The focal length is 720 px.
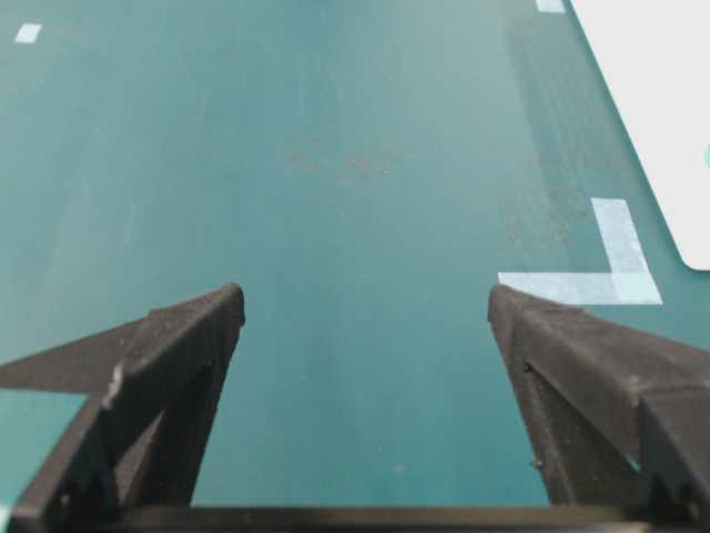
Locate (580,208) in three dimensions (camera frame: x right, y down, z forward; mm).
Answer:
(114, -34, 359)

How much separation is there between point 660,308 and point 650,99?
0.15 metres

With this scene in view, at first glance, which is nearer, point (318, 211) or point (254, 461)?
point (254, 461)

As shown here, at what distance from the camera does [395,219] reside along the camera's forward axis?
0.34 metres

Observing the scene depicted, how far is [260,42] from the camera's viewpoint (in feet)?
1.39

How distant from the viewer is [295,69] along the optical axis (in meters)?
0.41

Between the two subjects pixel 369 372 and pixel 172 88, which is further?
pixel 172 88

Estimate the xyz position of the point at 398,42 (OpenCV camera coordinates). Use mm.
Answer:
(29, -141, 434)

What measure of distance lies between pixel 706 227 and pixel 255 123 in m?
0.23

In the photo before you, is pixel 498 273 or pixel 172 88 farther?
pixel 172 88

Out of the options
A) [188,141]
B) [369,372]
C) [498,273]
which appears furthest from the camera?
[188,141]

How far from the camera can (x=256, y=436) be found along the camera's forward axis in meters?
0.27

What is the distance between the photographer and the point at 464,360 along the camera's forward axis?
297mm

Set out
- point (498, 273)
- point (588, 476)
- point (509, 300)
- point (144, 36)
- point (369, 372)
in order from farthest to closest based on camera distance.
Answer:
point (144, 36) → point (498, 273) → point (369, 372) → point (509, 300) → point (588, 476)

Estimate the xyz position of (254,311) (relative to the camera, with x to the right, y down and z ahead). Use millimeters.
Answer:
(-40, 14, 302)

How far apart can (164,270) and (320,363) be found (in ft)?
0.27

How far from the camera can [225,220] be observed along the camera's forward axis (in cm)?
33.3

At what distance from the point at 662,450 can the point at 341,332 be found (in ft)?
0.71

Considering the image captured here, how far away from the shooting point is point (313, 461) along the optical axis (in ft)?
0.86

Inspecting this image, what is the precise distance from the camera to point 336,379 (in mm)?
286

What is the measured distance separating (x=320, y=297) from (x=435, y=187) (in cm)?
9.1

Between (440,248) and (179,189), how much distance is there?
0.13 metres

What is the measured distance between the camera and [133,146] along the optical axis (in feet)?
1.18
